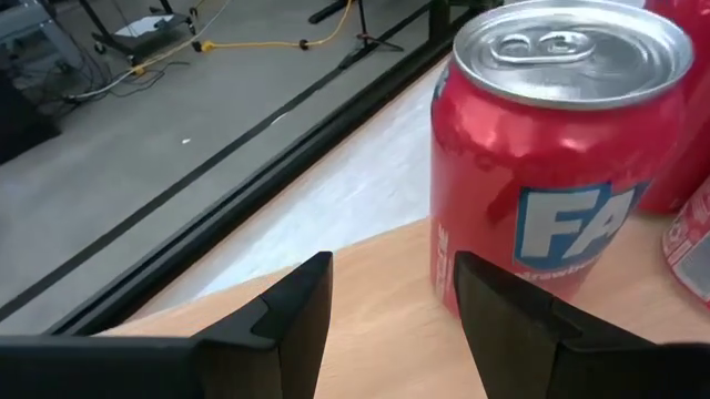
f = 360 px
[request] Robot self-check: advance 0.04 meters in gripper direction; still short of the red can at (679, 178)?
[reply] Yes.
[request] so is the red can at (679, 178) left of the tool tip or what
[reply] No.
